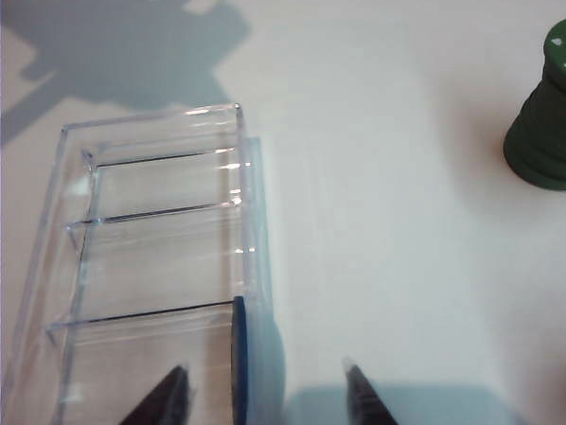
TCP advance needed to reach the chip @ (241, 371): 2.1 cm
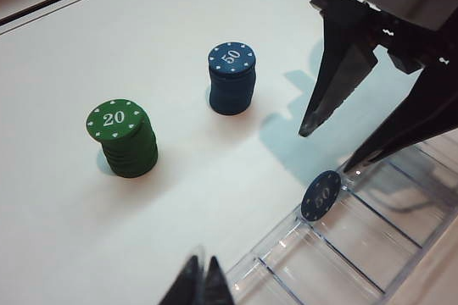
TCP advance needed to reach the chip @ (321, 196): 13.5 cm
